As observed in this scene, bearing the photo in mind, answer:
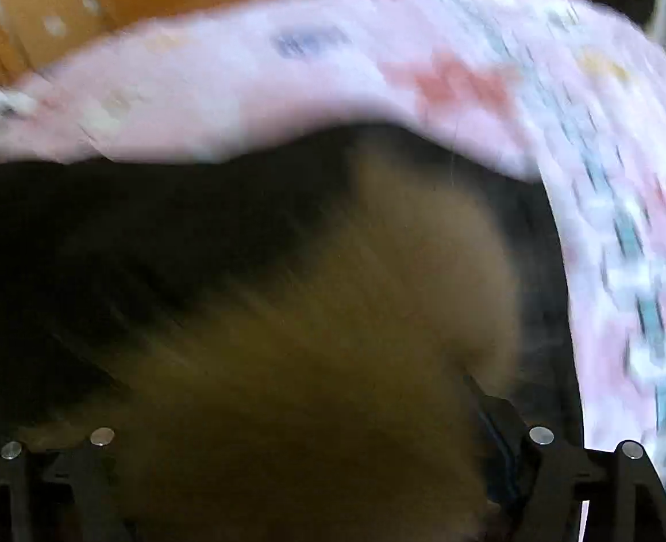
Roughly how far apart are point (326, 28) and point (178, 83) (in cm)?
24.9

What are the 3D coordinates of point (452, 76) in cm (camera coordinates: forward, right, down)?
(33.6, 13.4, -21.5)

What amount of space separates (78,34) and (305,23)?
1.412 metres

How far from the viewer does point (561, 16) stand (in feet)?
1.518

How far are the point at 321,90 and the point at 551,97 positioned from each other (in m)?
0.251

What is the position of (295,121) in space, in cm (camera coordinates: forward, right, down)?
(31.0, -3.4, -14.0)

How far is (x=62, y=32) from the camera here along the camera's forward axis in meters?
0.946

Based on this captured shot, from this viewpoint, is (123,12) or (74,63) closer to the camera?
(74,63)

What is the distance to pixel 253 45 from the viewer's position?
470 mm

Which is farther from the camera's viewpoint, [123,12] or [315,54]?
[123,12]

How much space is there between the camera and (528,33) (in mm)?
402

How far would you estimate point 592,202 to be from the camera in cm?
21.2

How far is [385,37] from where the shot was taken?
0.426 m

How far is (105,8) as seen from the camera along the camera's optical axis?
1.101 meters

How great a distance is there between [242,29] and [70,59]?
79.1cm

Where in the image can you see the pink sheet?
(637, 202)

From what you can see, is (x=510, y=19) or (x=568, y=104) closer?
(x=568, y=104)

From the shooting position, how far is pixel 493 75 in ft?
1.083
